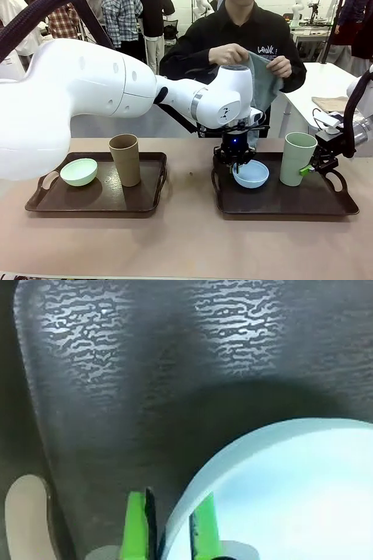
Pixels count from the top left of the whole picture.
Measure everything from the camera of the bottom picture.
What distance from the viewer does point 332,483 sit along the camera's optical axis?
0.574 ft

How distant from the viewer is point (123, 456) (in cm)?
18.6

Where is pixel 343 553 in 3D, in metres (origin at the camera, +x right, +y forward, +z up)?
(0.068, 0.181, -0.059)

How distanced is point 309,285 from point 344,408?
0.06 m

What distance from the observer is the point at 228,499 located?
17.4 centimetres

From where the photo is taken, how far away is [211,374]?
178 millimetres

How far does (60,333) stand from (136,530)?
8.3cm

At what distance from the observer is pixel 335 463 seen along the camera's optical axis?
6.73 inches

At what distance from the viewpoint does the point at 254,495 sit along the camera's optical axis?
0.17 meters

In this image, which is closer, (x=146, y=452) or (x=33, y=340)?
(x=33, y=340)

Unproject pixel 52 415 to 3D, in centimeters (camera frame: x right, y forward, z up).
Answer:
(-5.5, 17.7, 0.1)

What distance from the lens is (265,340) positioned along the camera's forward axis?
0.17 m

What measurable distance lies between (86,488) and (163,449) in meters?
0.04

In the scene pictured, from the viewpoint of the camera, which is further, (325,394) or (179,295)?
(325,394)

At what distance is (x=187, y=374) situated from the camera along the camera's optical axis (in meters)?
0.18

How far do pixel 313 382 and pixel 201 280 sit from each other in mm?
64
